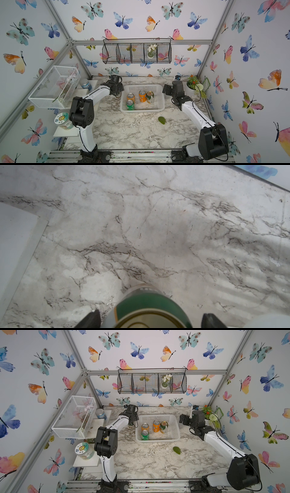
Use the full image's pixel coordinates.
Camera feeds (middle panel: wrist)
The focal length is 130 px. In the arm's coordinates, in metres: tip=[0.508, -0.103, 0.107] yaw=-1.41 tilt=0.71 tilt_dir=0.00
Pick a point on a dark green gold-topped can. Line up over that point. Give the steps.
Dark green gold-topped can: at (147, 324)
Going straight down, the gripper lands at: (150, 319)
Gap right in the image ≈ -0.004 m
Gap up in the image ≈ 0.005 m, ignoring height (the point only appears below the landing spot because of the viewpoint)
Image right, in the arm's axes = (cos(yaw), sin(yaw)) = (cos(-1.41), sin(-1.41)) = (0.160, -0.987)
Image up, in the arm's axes = (-sin(yaw), cos(yaw)) = (0.987, 0.160)
Move = gap right × image right + gap up × image up = -0.004 × (0.160, -0.987) + 0.005 × (0.987, 0.160) = (0.004, 0.005) m
Target = tip + move = (0.508, -0.103) + (0.004, 0.005) = (0.512, -0.098) m
Distance to move = √(0.004² + 0.005²) = 0.006 m
Lined up before moving (within 0.02 m)? 0.006 < 0.02, so yes
